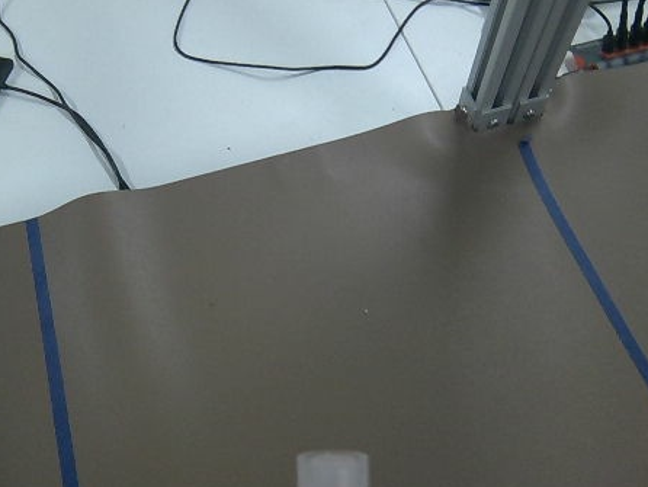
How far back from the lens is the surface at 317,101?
It's roughly 27.8 inches from the lens.
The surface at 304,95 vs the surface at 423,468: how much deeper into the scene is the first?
Roughly 11.0 inches farther from the camera.
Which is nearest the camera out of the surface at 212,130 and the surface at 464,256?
The surface at 464,256 is in front.
